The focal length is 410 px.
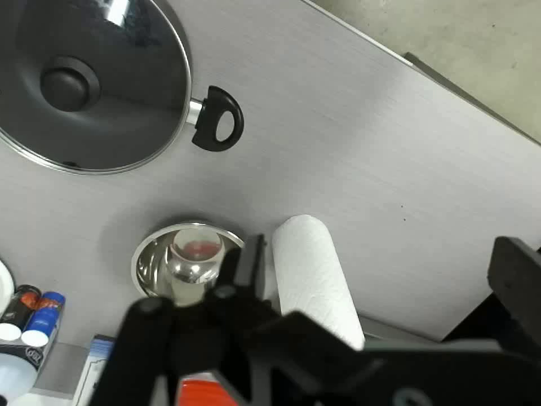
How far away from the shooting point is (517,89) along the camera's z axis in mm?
1162

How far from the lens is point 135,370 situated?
0.088m

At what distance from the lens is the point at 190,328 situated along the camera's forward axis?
0.362 feet

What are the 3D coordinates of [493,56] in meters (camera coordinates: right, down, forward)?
(0.619, -0.406, 1.108)

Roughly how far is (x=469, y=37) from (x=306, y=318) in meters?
1.214

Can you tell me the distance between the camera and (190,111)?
501mm

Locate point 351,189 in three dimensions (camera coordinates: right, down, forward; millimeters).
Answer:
(124, -20, 624)

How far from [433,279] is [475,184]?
0.203 meters

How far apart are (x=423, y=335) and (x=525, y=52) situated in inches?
33.26

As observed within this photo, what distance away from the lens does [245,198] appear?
2.107 ft

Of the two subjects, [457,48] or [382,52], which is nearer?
[382,52]

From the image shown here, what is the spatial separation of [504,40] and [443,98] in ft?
2.457

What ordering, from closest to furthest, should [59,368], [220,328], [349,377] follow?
[349,377] < [220,328] < [59,368]

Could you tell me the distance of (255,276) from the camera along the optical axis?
127 mm

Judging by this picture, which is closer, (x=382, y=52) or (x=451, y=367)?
(x=451, y=367)

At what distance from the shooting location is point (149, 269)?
2.076 feet

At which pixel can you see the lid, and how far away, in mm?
(128, 118), 514 mm

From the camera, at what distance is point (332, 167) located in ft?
1.978
